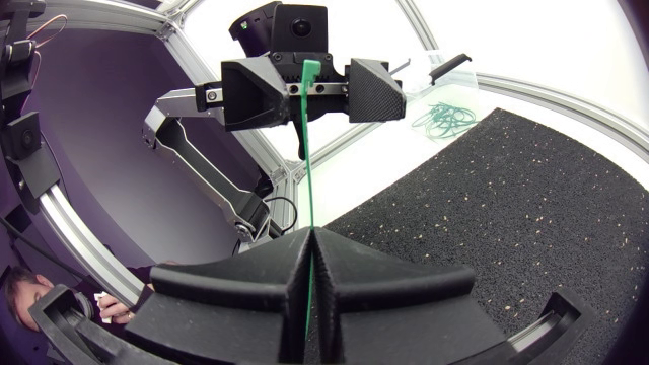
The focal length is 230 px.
Would the spot at pixel (453, 26) be farther from the viewpoint than the spot at pixel (292, 146)? Reply YES or NO. NO
Distance from camera to the spot at pixel (240, 197): does it exceed 30 inches? Reply YES or NO. NO
From this vantage point, how far off is the spot at pixel (473, 210)? In inches, please. Round it. Tell me briefly. The spot at pixel (473, 210) sits about 12 inches away.
From where this photo was taken, how far away is the spot at pixel (404, 178)? In inches, please. Round it. Tell me briefly. I'd say 18 inches.
Which is further off, the spot at pixel (433, 286) or the spot at pixel (354, 96)? Tell me briefly. The spot at pixel (354, 96) is more distant.
